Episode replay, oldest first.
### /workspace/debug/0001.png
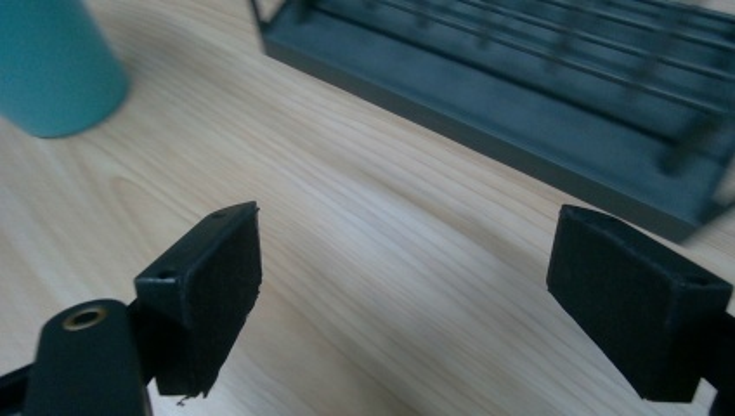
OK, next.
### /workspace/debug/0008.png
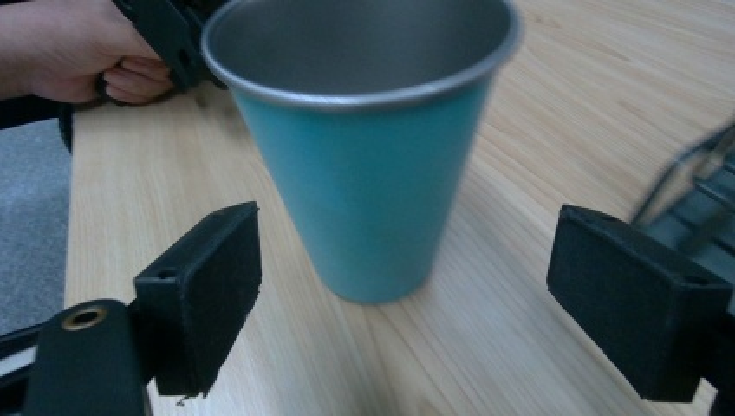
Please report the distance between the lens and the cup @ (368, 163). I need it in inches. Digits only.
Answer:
4.0
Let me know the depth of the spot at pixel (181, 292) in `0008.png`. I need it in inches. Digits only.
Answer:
2.5
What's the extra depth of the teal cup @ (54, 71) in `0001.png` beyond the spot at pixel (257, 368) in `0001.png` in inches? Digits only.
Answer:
1.7
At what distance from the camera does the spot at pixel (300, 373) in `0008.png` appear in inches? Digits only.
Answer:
5.9
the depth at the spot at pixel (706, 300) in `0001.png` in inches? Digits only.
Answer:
2.4
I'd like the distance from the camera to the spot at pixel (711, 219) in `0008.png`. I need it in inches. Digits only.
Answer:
6.8
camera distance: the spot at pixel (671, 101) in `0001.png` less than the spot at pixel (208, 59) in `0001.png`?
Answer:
Yes
